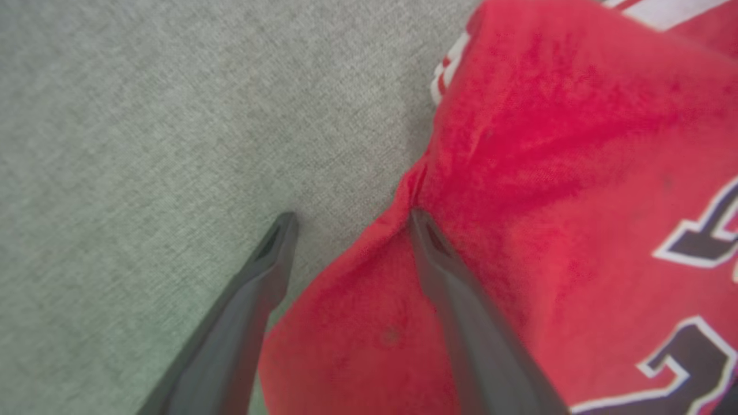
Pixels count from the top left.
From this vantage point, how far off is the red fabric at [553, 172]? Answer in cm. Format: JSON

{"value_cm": 10.3}

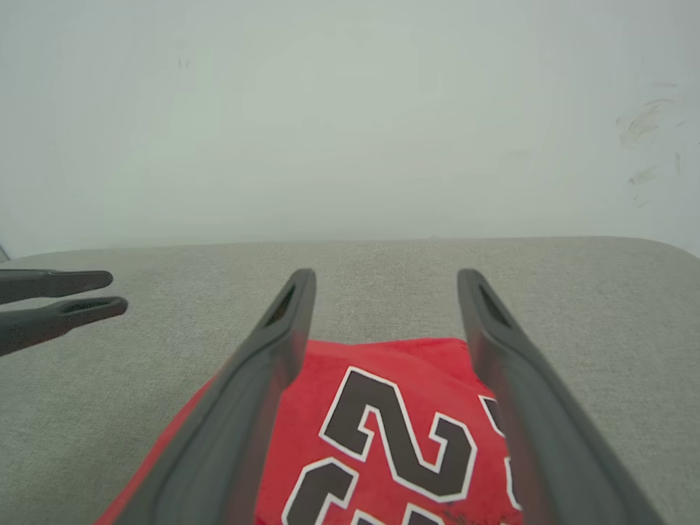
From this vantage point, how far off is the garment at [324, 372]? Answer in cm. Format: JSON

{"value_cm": 22.0}

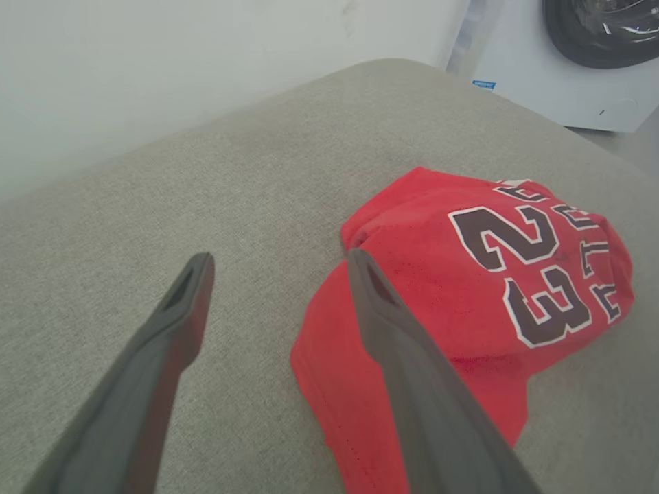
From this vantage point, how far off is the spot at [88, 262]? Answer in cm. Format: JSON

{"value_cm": 24.3}

